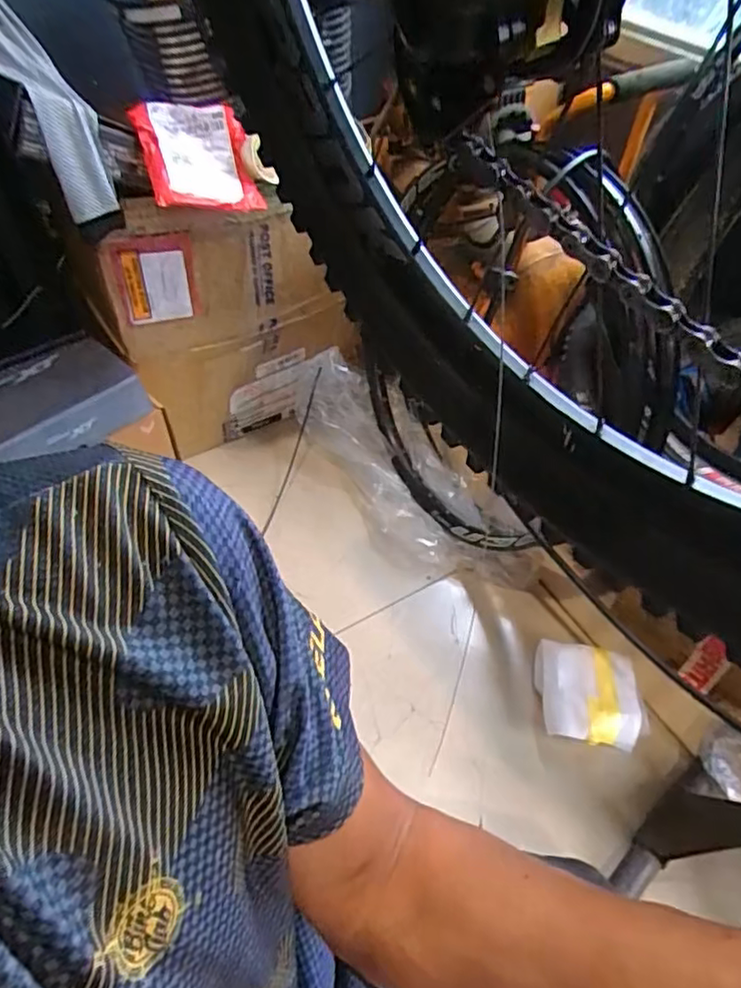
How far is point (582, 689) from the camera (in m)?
0.89
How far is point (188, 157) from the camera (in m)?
0.79
